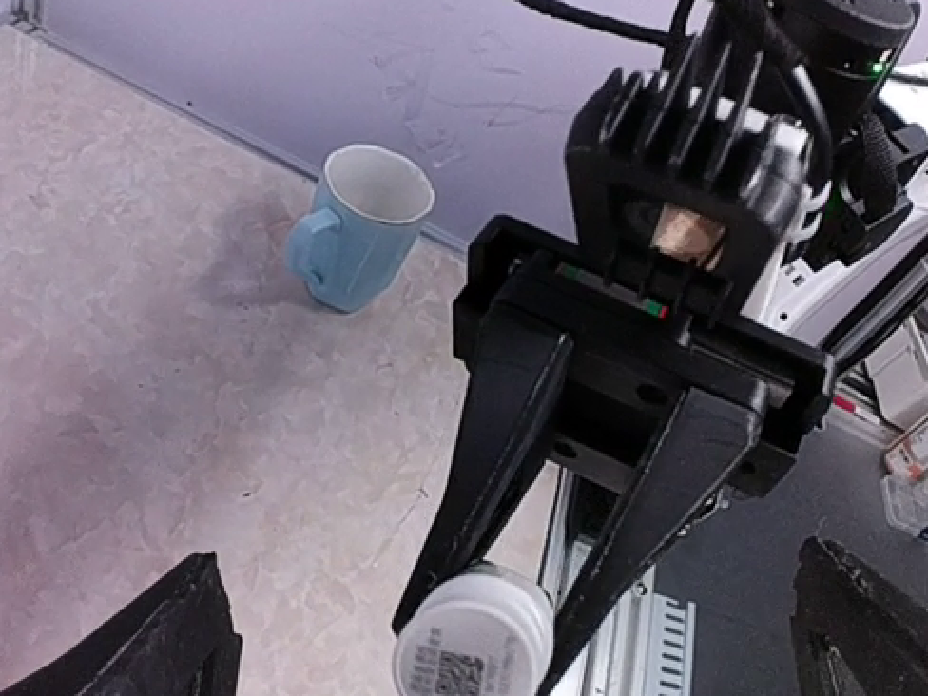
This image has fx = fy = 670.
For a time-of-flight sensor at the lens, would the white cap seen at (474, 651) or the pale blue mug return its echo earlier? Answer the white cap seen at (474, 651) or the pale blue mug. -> the white cap
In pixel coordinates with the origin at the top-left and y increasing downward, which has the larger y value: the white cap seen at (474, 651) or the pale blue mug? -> the white cap
